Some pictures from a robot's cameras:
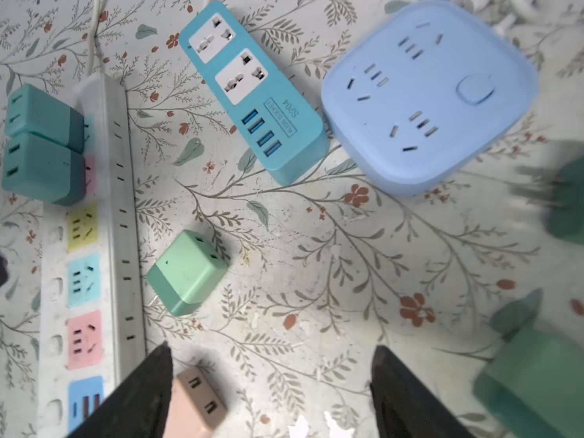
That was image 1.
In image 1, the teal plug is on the left.
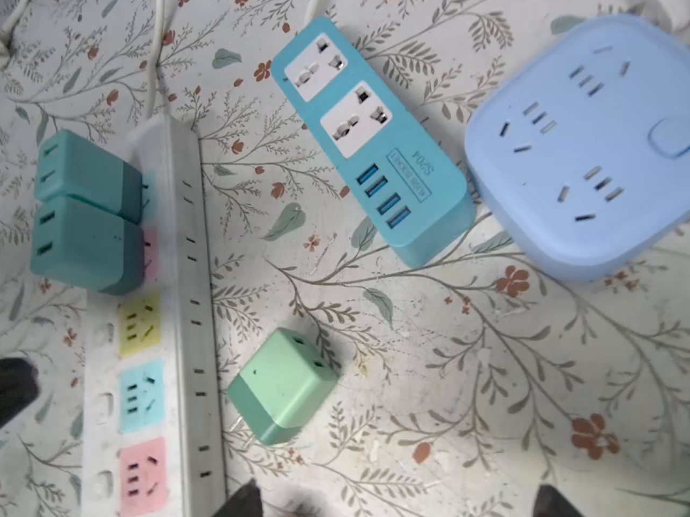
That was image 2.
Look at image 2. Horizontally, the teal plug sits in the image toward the left.
